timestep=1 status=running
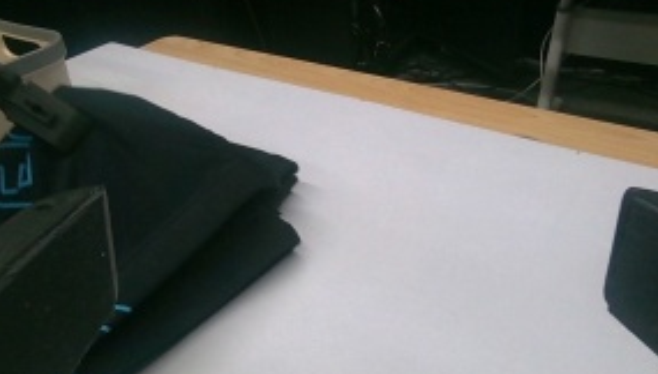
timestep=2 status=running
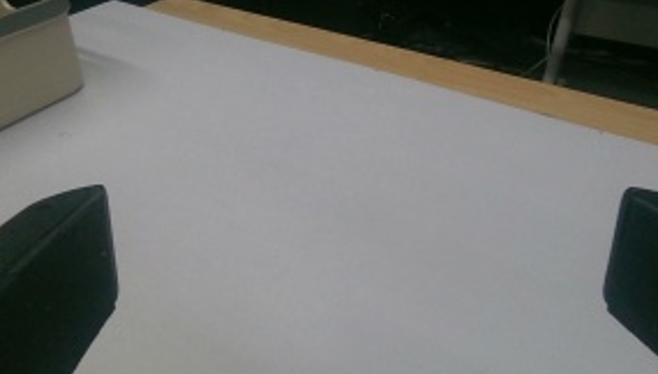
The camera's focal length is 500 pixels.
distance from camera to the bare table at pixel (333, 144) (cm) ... 39.3
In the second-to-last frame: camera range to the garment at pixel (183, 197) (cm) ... 32.0
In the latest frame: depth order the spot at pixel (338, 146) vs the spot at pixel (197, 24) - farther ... spot at pixel (197, 24)
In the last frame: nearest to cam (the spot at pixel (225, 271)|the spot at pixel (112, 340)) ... spot at pixel (112, 340)
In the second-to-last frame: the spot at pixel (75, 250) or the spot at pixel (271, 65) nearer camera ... spot at pixel (75, 250)
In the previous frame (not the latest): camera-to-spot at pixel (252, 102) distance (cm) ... 51.7
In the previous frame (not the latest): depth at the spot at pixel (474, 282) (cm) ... 30.8
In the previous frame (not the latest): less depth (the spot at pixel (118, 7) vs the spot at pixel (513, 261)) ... spot at pixel (513, 261)
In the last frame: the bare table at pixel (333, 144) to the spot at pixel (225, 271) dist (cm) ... 14.6
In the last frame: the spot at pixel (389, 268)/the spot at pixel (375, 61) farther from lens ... spot at pixel (375, 61)
